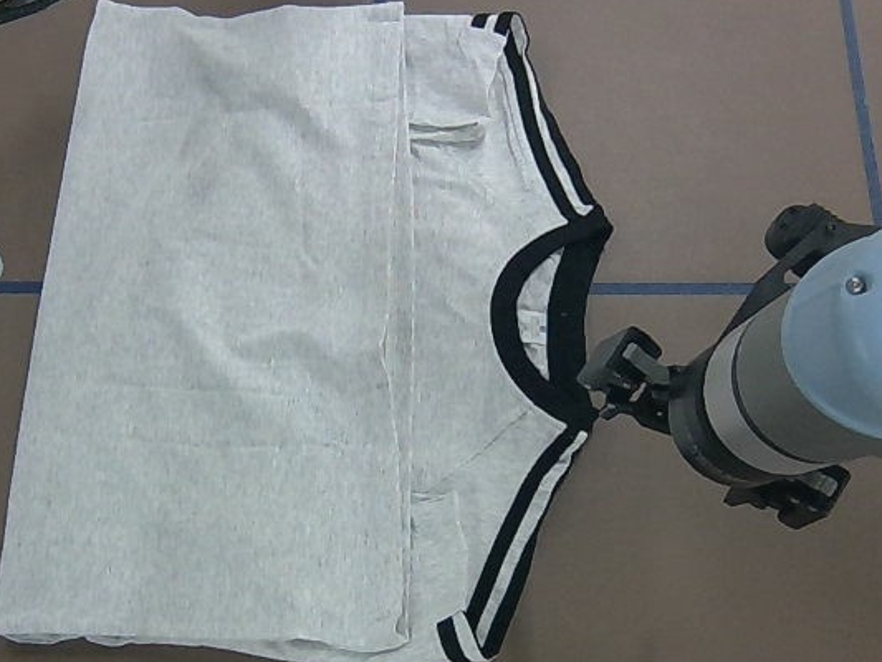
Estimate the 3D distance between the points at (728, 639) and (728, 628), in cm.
0.9
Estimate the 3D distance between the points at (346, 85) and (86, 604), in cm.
46.4
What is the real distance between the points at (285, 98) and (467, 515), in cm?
37.6
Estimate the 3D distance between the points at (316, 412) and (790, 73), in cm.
50.0
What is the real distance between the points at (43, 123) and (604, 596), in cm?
58.5
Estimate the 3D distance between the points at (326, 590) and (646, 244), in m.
0.38
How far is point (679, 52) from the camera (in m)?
0.98
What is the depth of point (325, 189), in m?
0.93
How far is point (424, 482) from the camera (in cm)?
83.5
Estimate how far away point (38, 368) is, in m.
0.86
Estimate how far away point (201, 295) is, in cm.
88.7
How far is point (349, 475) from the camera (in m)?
0.83
